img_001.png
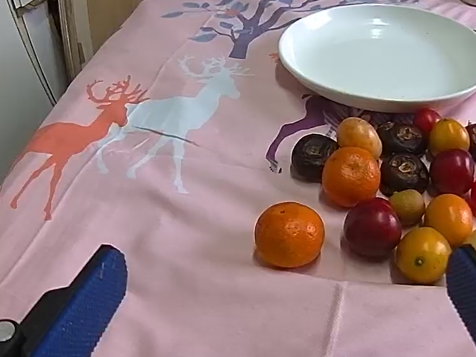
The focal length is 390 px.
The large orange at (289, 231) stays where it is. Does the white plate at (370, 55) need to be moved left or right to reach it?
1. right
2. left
2
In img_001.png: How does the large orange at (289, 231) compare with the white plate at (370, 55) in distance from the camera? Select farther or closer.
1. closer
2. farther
1
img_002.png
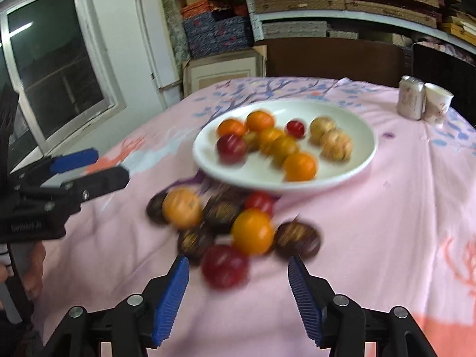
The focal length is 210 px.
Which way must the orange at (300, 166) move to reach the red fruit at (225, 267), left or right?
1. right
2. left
2
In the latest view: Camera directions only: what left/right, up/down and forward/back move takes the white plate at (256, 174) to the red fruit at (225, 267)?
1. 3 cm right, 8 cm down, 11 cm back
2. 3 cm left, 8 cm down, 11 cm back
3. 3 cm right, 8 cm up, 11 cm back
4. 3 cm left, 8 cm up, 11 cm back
2
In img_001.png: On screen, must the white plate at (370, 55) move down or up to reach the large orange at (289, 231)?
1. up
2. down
2
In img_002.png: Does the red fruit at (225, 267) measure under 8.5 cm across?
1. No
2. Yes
2
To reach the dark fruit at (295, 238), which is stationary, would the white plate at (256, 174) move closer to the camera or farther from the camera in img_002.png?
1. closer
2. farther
1
